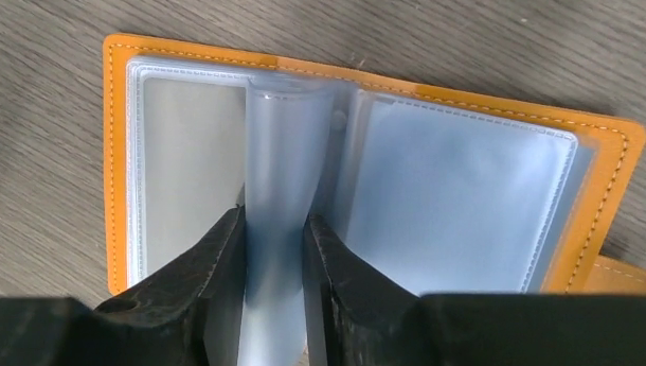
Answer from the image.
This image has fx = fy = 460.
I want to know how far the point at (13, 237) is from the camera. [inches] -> 7.3
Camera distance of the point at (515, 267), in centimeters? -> 14.6
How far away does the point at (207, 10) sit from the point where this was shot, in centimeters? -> 14.0
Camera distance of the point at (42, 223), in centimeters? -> 17.9
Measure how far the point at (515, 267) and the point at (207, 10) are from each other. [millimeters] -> 125
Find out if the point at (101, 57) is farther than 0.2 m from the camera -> Nope
